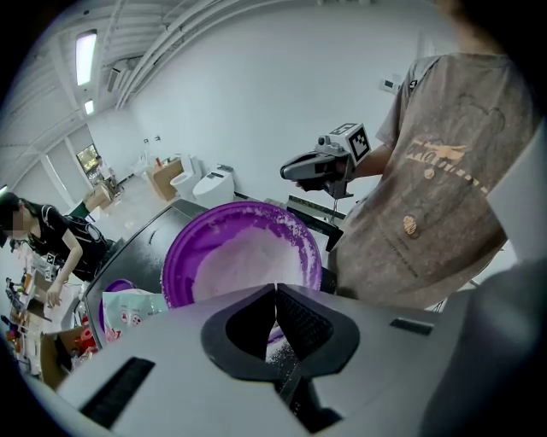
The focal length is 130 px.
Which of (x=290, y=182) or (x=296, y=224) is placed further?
(x=290, y=182)

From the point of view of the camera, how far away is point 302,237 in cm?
15.7

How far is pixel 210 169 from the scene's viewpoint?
2139 mm

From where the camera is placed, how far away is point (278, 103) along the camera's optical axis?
3.459 ft

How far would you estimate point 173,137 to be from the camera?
2017 millimetres

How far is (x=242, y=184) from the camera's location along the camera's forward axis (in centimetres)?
205.4

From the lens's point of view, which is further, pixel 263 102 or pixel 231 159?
pixel 231 159

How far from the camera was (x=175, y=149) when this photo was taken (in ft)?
7.280

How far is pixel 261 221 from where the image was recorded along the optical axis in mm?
185

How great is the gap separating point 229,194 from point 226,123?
3.528 feet

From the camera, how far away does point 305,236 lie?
15.2cm

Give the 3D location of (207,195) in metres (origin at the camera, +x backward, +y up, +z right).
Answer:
(-1.680, 0.365, -0.918)

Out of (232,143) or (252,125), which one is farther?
(232,143)

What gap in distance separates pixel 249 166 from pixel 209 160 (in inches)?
33.87

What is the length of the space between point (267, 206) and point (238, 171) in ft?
6.415

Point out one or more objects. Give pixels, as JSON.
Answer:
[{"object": "bowl", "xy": [244, 256]}]

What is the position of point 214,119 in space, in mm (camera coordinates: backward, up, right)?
(-1451, 1429, -825)

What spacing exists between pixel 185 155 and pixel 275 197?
5.820 feet
